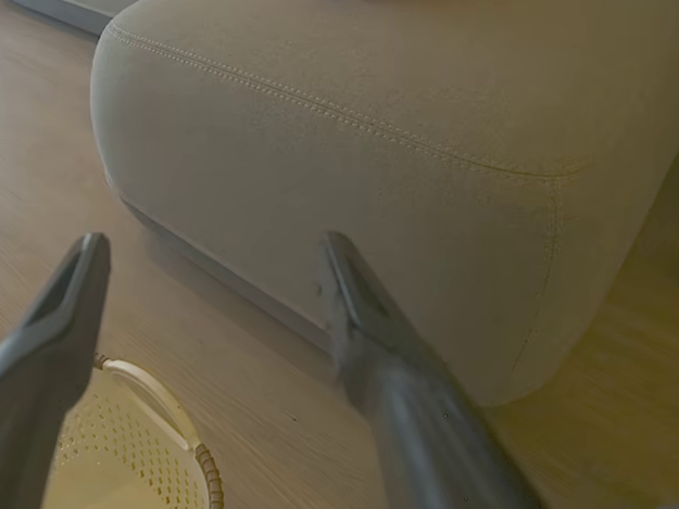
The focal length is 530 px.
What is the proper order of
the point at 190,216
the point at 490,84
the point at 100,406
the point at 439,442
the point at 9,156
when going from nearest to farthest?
the point at 439,442 < the point at 490,84 < the point at 100,406 < the point at 190,216 < the point at 9,156

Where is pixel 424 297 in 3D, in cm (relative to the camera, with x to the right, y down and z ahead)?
(6.3, 3.2, 44.6)

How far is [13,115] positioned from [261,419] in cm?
84.2

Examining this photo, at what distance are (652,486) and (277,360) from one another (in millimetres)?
391

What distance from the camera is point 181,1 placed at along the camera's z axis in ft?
1.757

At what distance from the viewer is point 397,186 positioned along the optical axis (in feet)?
1.352

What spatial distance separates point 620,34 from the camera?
19.95 inches

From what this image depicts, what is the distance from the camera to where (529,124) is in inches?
16.00

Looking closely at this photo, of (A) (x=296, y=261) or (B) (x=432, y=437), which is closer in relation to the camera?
(B) (x=432, y=437)

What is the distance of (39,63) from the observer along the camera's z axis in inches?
45.97

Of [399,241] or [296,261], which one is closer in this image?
[399,241]

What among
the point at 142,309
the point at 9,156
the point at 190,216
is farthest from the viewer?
the point at 9,156

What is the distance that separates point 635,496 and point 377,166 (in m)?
0.432

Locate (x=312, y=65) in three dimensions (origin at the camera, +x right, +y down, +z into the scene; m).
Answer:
(-0.022, -0.160, 0.446)

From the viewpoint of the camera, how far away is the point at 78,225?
0.778 meters

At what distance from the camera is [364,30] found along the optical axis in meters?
0.470

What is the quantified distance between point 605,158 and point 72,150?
33.80 inches

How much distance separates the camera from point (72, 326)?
81mm

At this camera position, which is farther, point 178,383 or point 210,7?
point 178,383

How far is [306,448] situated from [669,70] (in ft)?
1.638

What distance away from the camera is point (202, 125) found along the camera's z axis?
49.3cm

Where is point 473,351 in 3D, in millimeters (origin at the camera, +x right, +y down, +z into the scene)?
(101, 74, 464)

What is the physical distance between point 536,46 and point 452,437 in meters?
0.465
